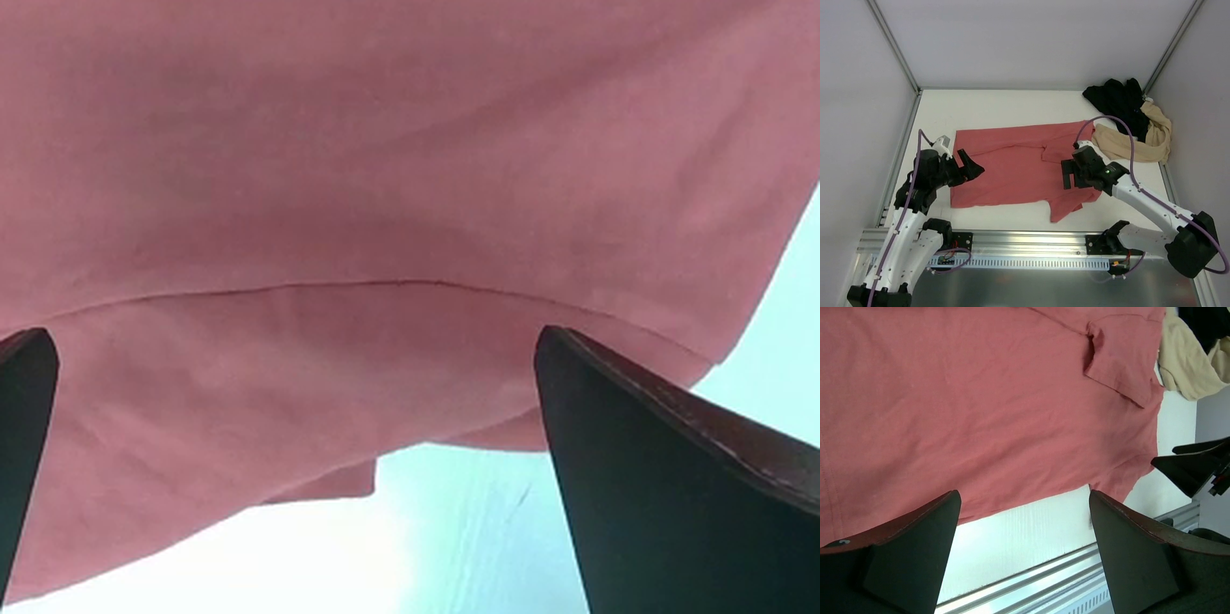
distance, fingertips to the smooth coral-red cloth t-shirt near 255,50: 0.09 meters
